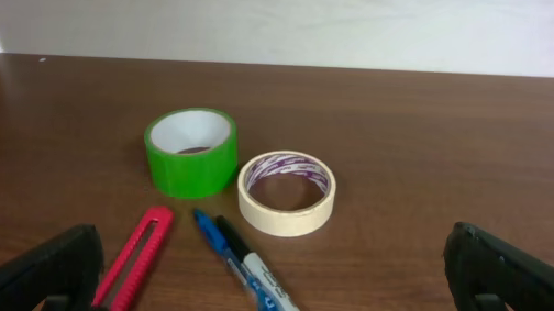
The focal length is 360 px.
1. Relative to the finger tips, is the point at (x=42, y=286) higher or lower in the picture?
lower
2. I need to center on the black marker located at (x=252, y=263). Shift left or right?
left
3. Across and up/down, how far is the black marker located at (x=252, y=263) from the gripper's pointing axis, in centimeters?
left: 1.8 cm, then down: 14.6 cm
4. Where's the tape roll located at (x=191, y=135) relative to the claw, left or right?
left
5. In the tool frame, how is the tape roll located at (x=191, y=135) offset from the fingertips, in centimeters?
left: 9.3 cm, then down: 12.1 cm, then forward: 26.9 cm
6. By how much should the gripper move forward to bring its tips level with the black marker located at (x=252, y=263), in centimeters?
about 12.0 cm
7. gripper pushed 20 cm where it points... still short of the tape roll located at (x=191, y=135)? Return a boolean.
true
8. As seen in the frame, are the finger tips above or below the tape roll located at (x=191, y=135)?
below
